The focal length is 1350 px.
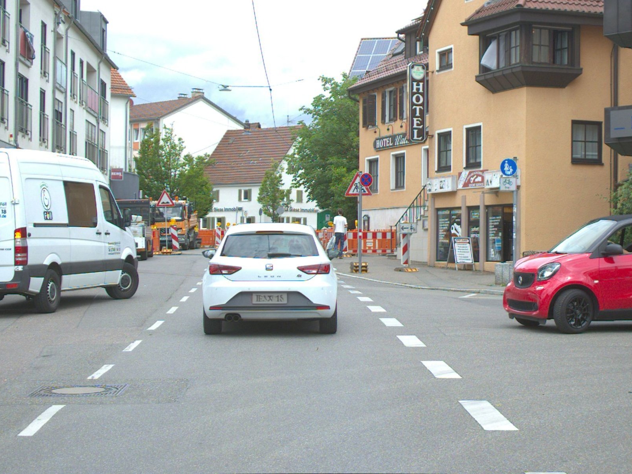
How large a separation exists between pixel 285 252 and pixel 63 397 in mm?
5526

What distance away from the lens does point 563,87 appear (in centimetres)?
3957

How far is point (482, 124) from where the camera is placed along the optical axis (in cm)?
4261

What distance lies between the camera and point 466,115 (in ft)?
143

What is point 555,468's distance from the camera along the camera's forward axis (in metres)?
8.28

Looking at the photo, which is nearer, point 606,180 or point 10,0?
point 606,180

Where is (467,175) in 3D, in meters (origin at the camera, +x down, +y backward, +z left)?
(-1.94, -43.39, -4.86)

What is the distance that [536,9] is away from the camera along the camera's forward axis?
38.5 metres

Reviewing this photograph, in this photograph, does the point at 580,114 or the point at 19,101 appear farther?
the point at 19,101

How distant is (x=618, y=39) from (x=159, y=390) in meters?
31.0

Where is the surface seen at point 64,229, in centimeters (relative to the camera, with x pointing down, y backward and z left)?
(-13, -2178, 404)

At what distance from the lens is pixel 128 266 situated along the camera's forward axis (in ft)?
81.0

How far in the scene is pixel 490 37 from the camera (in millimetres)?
42123

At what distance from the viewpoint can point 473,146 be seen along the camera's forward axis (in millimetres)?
43114

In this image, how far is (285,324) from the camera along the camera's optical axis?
1666 centimetres

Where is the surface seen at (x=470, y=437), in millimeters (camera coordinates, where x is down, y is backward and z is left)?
(1396, -9490, -1082)

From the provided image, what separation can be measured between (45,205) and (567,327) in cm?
855

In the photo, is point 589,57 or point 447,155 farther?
point 447,155

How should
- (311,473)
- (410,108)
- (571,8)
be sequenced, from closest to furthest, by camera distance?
(311,473), (571,8), (410,108)

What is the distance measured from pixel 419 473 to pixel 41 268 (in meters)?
13.8

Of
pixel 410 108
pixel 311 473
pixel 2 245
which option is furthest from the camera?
pixel 410 108

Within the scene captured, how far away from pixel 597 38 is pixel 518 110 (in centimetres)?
312

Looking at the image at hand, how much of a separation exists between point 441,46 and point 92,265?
2472 cm
